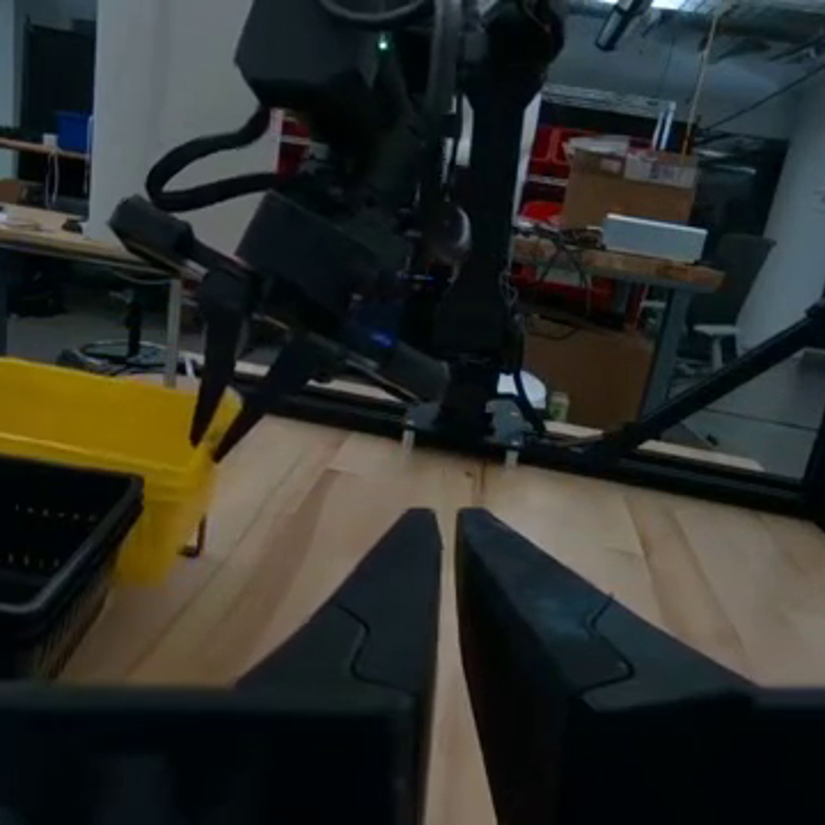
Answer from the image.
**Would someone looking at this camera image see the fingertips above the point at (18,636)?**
Yes.

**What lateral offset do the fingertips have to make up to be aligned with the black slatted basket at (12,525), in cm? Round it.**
Something like 18 cm left.

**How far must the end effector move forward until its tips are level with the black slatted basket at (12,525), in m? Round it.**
Estimated 0.20 m.

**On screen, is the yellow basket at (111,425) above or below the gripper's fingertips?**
The yellow basket at (111,425) appears above the gripper's fingertips in the picture.

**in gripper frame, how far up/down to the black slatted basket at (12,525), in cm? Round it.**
It's 10 cm down in the gripper's frame.

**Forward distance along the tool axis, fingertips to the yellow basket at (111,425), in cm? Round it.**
About 35 cm, forward only.

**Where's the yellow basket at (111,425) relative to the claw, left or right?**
I'd say left.

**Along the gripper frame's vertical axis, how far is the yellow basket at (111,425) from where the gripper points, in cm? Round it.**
Shift 11 cm down.

